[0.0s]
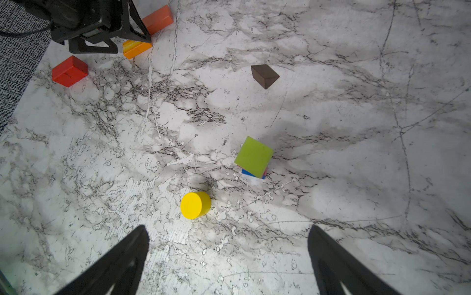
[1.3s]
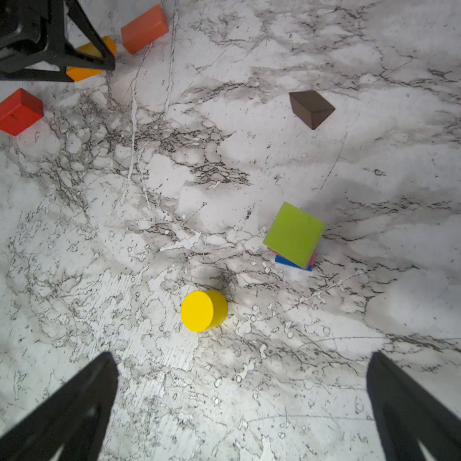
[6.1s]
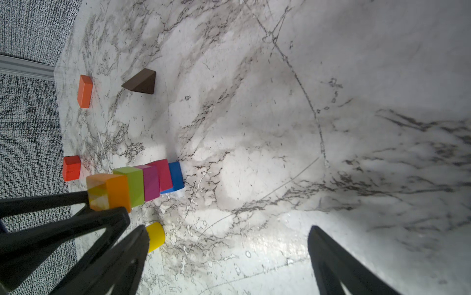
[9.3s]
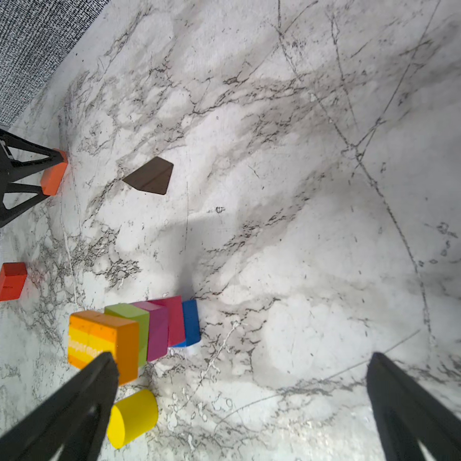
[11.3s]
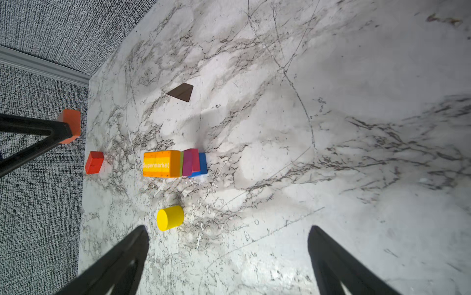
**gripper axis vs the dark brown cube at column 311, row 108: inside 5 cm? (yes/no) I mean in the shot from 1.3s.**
No

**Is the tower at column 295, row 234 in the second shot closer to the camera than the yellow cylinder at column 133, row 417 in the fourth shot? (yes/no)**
Yes

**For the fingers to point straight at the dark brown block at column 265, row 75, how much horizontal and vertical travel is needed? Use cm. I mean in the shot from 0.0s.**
Right by 5.2 cm and up by 6.2 cm

